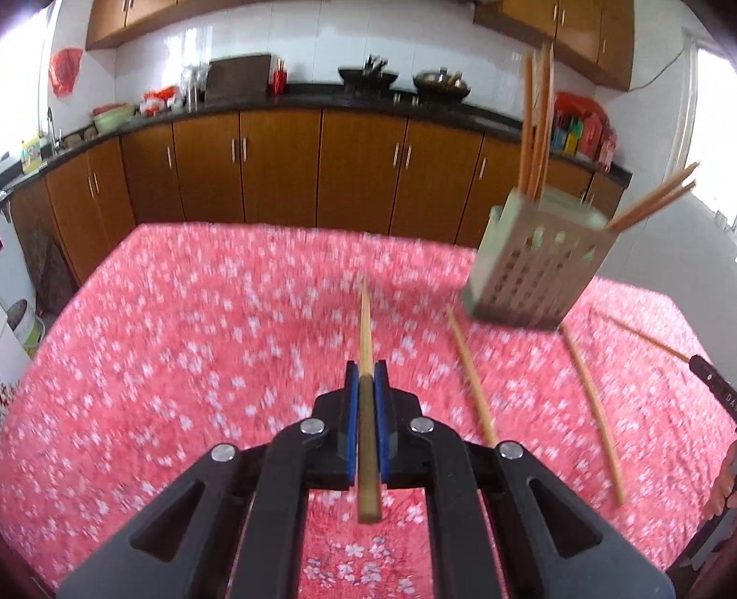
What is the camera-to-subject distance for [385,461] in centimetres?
6.9

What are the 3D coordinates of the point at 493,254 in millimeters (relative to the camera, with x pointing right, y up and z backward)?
(113, 41, -243)

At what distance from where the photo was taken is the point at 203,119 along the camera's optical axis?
0.960 metres

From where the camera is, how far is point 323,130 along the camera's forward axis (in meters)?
1.077

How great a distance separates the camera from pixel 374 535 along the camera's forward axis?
0.427 feet

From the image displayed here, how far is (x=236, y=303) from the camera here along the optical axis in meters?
0.262

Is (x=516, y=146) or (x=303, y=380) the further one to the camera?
(x=516, y=146)

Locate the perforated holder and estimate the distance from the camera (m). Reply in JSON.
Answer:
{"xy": [532, 279], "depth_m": 0.246}

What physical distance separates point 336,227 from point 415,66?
110.7 centimetres

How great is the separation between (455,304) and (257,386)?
0.703ft

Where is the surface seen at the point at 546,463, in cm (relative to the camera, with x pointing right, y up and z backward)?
(14.2, -13.0, -17.0)

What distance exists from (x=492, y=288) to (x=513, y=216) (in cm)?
7.8

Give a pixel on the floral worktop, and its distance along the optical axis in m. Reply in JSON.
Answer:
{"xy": [179, 350], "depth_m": 0.208}

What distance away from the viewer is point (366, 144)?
1.132 meters

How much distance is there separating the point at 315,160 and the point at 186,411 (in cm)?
122.1

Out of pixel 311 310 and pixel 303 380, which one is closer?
pixel 303 380

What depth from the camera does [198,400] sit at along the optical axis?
0.590ft

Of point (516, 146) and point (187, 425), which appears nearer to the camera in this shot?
point (187, 425)

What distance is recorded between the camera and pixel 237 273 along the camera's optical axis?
11.54 inches
